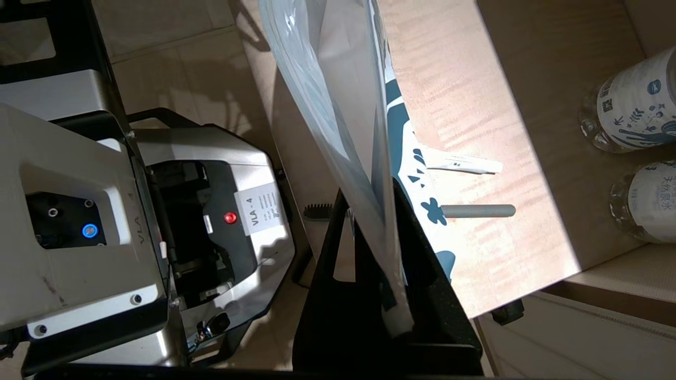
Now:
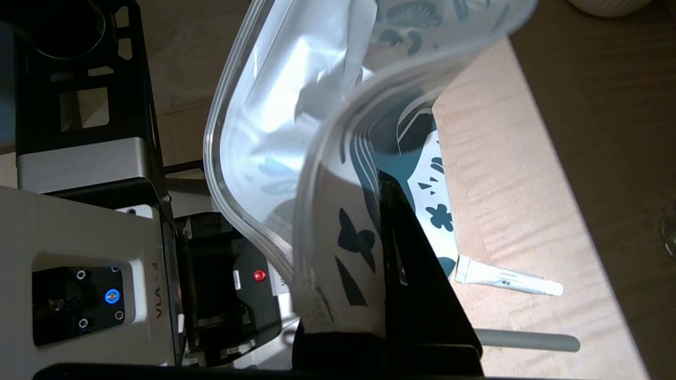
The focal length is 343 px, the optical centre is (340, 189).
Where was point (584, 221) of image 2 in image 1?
[520, 112]
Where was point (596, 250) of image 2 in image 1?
[529, 136]
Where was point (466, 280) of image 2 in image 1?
[425, 167]
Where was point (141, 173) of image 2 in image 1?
[101, 106]
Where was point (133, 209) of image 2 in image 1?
[100, 142]
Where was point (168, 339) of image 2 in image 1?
[153, 263]
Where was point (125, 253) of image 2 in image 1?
[101, 179]
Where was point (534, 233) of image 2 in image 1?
[479, 124]
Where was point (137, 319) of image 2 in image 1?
[122, 241]
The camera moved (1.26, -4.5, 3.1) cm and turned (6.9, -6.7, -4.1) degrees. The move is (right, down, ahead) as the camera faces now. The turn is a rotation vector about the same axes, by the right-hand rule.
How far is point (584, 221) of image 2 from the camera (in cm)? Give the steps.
In image 1: (520, 112)
Lens distortion: small
Corrected for the turn = (520, 112) rotated by (-6.9, 6.7, 4.1) degrees = (575, 166)
Shift in y = 166 − 221 = -55 px
Pixels from centre = 166 − 189 = -23 px
Depth = (focal length × move down − pixels from centre × move ahead) / shift = (343 × (-4.5) − (-23) × 3.1) / (-55) = (-1543.5 − (-71.3)) / (-55) = -1472.2 / (-55) = 26.8 cm
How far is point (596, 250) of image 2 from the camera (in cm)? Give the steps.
In image 1: (529, 136)
Lens distortion: small
Corrected for the turn = (529, 136) rotated by (-6.9, 6.7, 4.1) degrees = (585, 191)
Shift in y = 191 − 250 = -59 px
Pixels from centre = 191 − 189 = 2 px
Depth = (focal length × move down − pixels from centre × move ahead) / shift = (343 × (-4.5) − 2 × 3.1) / (-59) = (-1543.5 − 6.2) / (-59) = -1549.7 / (-59) = 26.3 cm
